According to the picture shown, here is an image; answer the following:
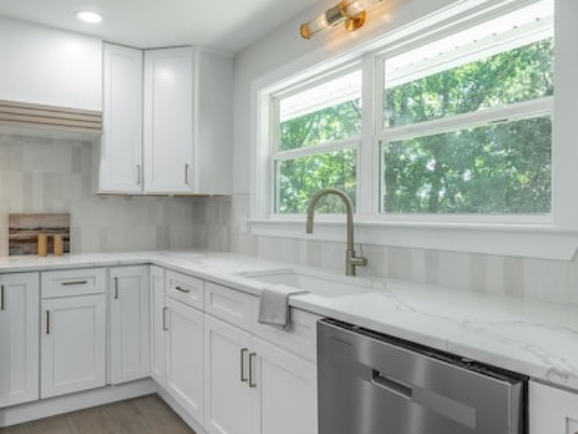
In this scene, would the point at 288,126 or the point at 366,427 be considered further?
the point at 288,126

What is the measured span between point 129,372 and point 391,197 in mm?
1995

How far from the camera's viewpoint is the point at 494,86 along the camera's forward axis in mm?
1822

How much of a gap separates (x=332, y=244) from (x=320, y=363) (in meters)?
1.01

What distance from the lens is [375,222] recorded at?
84.2 inches

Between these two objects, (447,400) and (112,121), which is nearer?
(447,400)

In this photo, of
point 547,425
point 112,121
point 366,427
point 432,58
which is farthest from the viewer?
point 112,121

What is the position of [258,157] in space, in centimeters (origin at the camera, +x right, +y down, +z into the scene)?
(-22, -41, 297)

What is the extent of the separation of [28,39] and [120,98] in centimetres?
65

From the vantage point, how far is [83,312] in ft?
8.56

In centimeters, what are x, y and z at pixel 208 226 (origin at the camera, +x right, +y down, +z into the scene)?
(-67, 8, 353)

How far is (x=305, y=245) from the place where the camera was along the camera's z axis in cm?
257

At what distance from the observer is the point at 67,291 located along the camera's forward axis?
2.55 metres

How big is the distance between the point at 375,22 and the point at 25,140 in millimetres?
2403

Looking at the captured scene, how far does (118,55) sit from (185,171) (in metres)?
0.93

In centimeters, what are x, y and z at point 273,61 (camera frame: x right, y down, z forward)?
(-11, -101, 283)

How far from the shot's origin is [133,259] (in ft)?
9.31

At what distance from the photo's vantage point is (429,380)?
1105 mm

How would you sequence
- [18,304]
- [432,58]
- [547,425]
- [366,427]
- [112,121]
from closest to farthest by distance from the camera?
[547,425] → [366,427] → [432,58] → [18,304] → [112,121]

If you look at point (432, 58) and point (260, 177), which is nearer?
point (432, 58)

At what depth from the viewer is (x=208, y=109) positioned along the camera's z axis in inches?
121

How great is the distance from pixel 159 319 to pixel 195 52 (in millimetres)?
1848

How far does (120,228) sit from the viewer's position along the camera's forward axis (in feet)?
10.9
